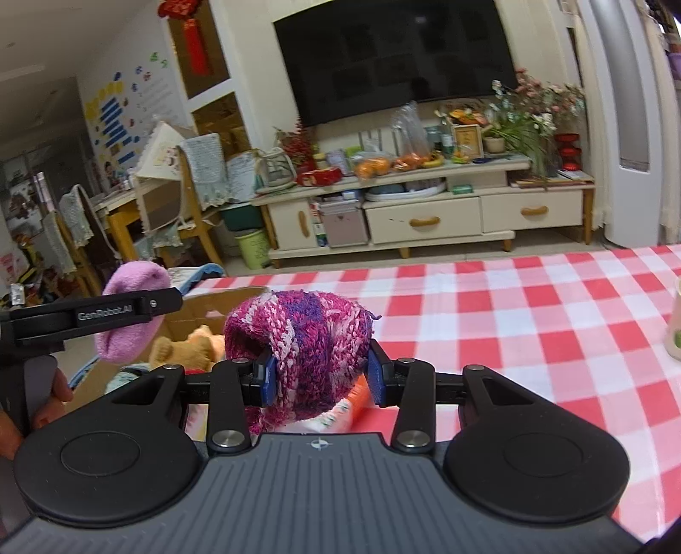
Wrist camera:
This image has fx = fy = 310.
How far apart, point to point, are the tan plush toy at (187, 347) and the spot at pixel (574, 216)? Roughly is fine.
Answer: About 5 ft, straight-line.
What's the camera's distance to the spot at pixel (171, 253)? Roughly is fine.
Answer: I'd estimate 6 ft.
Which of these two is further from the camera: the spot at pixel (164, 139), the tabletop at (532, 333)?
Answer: I'd go with the spot at pixel (164, 139).
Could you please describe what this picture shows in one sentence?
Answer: A gripper holds a pink and purple knitted item near a table with a red and white checkered cloth, with a box of soft items beside it and a television above a cluttered cabinet in the background.
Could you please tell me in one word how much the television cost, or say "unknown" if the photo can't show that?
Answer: Unknown
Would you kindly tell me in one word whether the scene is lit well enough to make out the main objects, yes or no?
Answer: Yes
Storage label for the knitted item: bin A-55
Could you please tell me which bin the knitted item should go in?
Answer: Bin A-55
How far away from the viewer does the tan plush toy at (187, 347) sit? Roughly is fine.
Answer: Approximately 1 ft.
